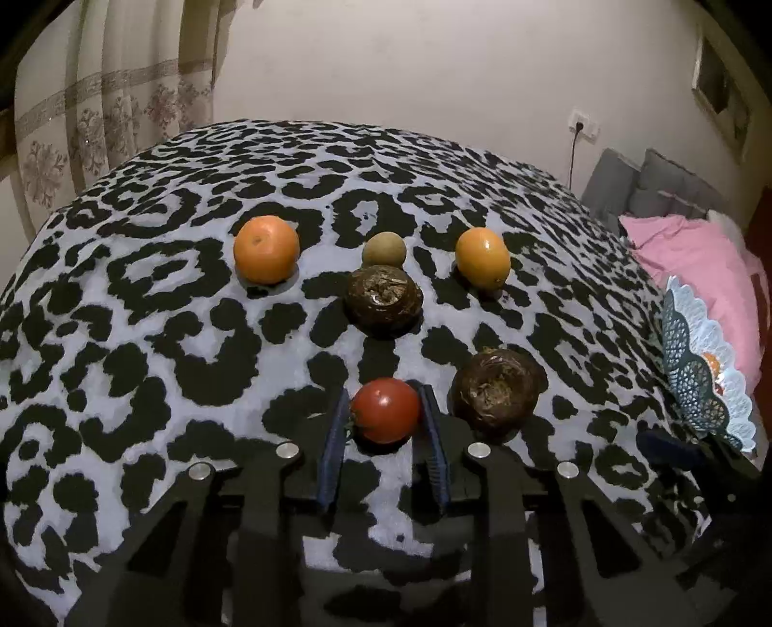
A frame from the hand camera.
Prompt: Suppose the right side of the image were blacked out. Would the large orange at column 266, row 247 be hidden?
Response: no

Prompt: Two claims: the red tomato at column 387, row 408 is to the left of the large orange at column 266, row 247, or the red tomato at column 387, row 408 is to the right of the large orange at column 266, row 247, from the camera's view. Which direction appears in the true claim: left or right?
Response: right

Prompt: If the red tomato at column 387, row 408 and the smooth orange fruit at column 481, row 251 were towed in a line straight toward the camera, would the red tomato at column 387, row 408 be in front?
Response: yes

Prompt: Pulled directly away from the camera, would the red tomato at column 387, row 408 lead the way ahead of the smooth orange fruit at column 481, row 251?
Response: no

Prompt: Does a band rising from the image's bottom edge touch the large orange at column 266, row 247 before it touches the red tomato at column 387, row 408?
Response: no

